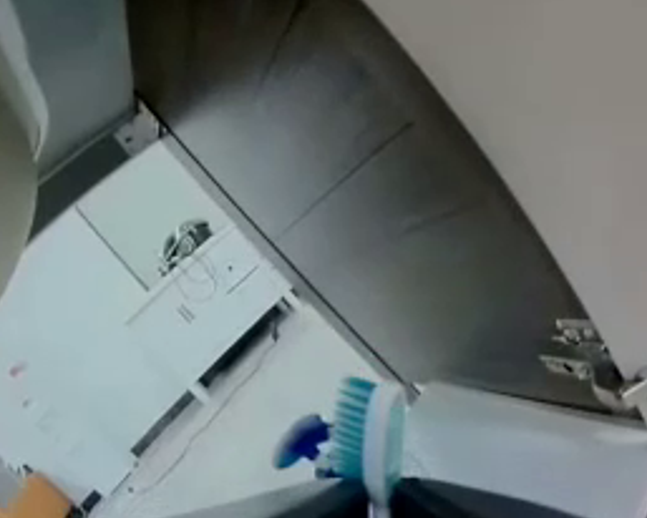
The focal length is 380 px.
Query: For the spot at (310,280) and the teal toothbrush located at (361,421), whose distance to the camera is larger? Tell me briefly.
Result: It would be the spot at (310,280).
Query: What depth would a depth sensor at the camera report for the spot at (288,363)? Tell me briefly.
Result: Somewhere near 2.141 meters.
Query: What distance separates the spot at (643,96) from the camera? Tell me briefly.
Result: Close to 0.087 meters.
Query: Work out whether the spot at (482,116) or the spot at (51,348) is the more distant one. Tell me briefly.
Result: The spot at (51,348) sits farther back.
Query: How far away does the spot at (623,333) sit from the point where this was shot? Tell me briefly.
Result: About 0.144 meters from the camera.
